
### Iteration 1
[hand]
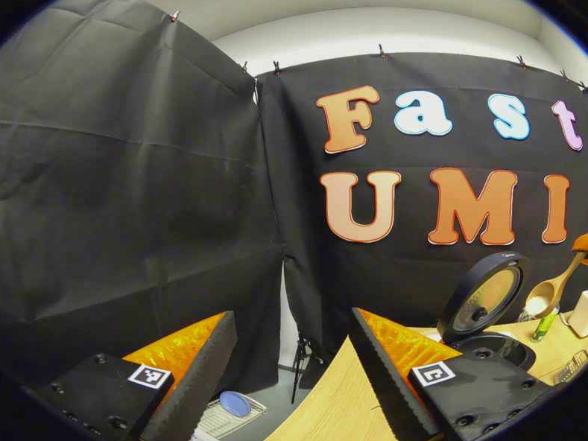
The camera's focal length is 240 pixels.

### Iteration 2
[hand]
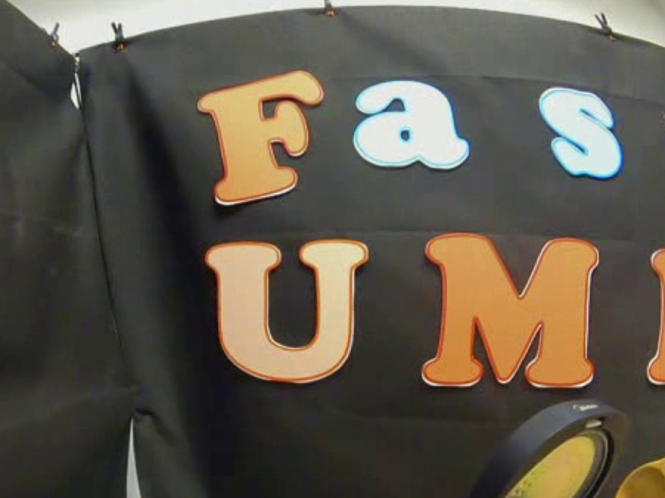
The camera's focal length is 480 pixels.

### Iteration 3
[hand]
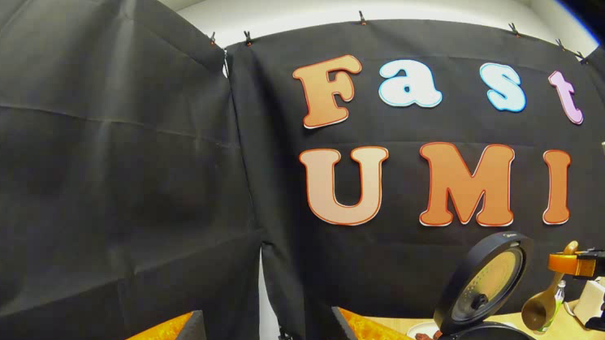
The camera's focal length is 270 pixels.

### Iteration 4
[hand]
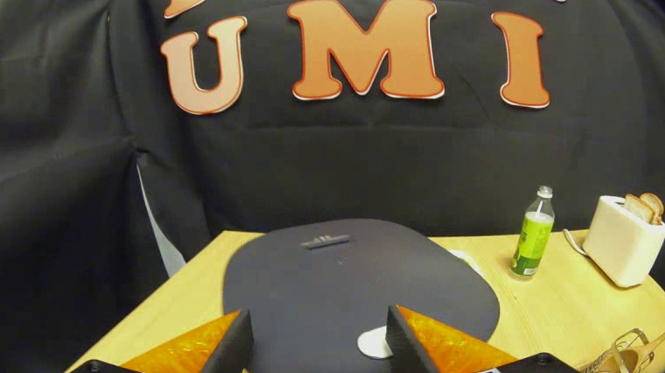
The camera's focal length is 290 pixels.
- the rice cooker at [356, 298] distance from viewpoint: 20.1 centimetres
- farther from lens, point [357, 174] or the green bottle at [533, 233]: Point [357, 174]
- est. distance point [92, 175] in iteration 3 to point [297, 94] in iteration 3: 83.9 centimetres
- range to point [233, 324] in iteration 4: 12.4 centimetres
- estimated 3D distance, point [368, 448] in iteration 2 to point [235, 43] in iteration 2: 107.5 centimetres
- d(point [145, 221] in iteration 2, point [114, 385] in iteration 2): 43.6 centimetres
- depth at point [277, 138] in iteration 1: 106.9 centimetres
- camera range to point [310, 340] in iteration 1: 118.5 centimetres
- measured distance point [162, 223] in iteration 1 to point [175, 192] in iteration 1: 10.5 centimetres
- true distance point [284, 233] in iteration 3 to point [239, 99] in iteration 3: 70.6 centimetres
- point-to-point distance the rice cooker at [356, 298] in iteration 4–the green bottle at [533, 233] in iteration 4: 41.0 centimetres
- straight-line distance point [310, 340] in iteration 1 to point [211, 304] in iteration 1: 79.4 centimetres
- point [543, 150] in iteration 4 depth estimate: 58.3 centimetres
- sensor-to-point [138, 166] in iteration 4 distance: 84.5 centimetres
